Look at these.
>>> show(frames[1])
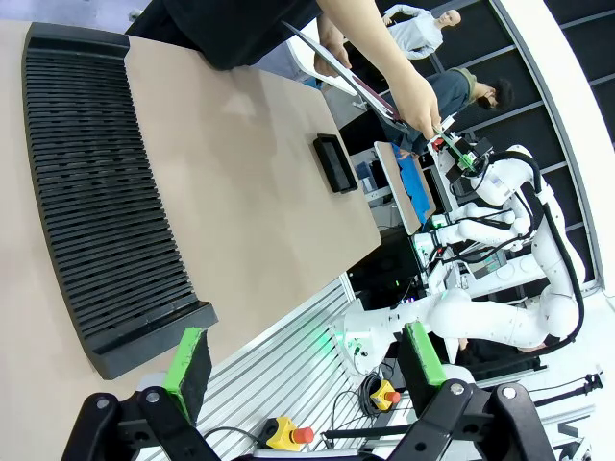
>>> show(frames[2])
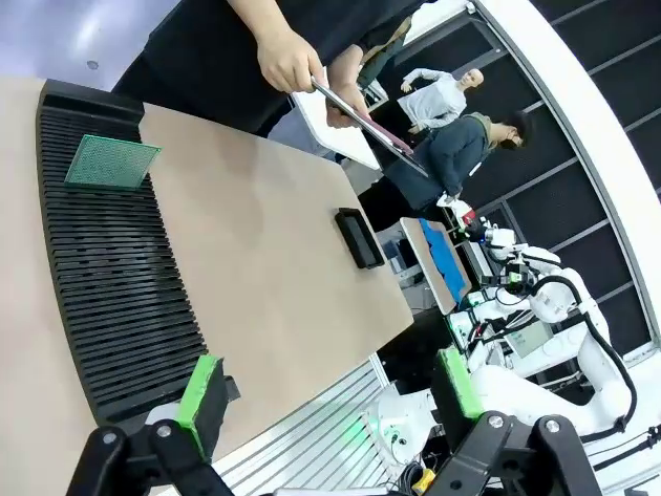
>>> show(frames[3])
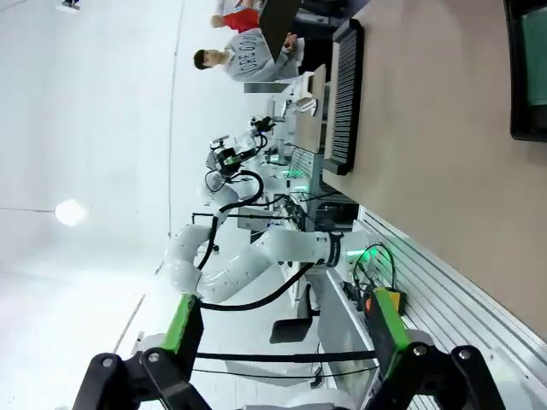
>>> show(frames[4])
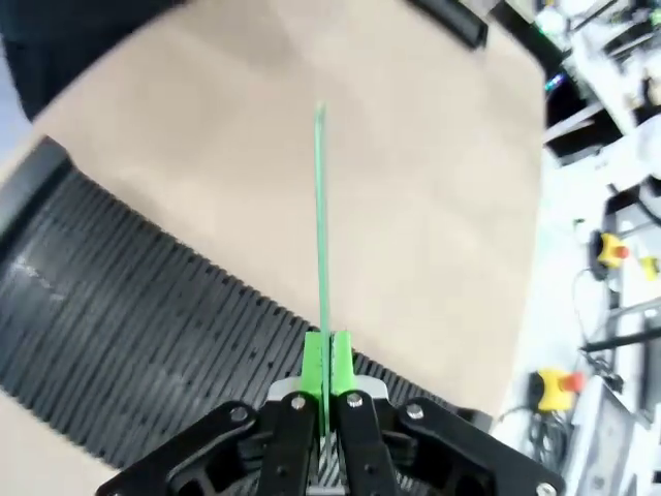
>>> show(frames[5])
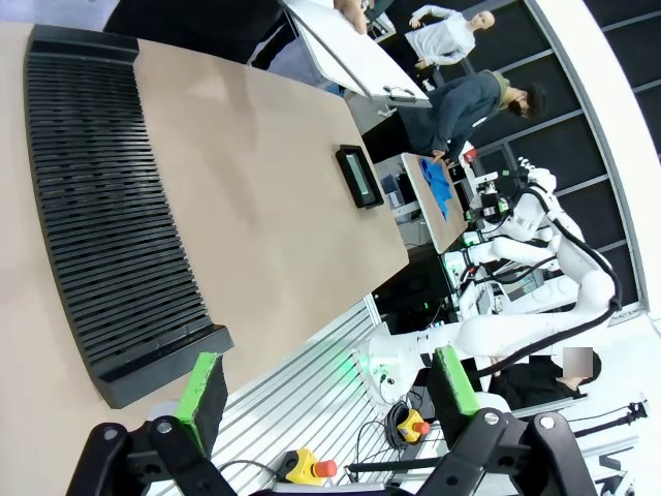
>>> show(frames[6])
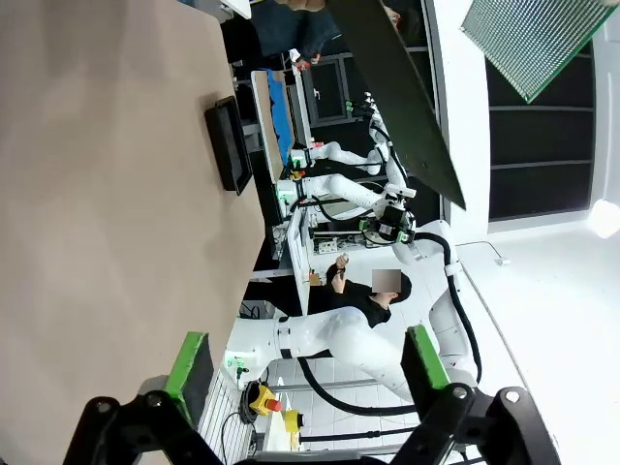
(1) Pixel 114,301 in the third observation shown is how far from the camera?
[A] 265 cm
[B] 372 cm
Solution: [B] 372 cm
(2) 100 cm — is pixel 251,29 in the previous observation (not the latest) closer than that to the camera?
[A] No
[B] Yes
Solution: [B] Yes
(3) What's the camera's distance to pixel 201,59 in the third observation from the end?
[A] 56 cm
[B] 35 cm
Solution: [B] 35 cm
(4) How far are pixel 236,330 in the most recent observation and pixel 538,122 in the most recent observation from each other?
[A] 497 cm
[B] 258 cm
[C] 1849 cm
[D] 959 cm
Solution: [A] 497 cm
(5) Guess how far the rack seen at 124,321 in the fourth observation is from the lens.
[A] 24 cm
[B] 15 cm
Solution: [A] 24 cm
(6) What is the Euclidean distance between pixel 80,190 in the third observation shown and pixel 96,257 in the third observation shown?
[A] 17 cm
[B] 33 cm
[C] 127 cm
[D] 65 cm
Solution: [C] 127 cm
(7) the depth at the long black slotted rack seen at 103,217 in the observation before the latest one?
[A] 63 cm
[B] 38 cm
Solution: [B] 38 cm
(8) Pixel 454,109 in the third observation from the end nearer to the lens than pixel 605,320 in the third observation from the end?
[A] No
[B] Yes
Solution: [B] Yes
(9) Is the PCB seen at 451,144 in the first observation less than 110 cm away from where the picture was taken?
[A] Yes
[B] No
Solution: [A] Yes
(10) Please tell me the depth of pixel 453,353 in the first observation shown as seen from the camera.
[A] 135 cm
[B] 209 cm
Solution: [B] 209 cm
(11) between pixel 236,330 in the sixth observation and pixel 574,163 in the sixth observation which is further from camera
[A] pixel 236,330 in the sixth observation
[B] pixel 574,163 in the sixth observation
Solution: [B] pixel 574,163 in the sixth observation
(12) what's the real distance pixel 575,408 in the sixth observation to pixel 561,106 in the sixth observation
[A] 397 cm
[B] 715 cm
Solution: [A] 397 cm
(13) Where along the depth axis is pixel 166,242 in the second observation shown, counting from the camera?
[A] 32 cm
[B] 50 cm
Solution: [B] 50 cm
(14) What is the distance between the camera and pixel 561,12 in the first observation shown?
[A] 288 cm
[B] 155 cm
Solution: [A] 288 cm
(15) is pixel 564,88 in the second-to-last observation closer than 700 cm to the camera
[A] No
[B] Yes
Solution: [B] Yes
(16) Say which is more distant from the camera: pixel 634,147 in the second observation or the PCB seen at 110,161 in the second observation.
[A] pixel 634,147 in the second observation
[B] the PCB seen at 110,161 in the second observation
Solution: [A] pixel 634,147 in the second observation
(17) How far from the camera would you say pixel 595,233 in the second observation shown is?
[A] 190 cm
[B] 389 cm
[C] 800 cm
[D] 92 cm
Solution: [B] 389 cm
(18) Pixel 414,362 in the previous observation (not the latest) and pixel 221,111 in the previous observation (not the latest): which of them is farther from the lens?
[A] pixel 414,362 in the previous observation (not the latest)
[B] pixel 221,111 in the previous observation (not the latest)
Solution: [A] pixel 414,362 in the previous observation (not the latest)
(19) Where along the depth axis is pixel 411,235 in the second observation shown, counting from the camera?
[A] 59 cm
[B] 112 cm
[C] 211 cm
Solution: [C] 211 cm
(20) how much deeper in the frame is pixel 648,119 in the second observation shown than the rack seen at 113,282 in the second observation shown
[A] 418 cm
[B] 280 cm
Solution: [B] 280 cm
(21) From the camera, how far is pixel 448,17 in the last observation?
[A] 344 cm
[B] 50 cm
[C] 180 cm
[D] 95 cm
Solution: [A] 344 cm
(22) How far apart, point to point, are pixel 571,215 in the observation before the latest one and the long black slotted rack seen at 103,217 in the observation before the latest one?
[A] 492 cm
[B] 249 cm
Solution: [A] 492 cm
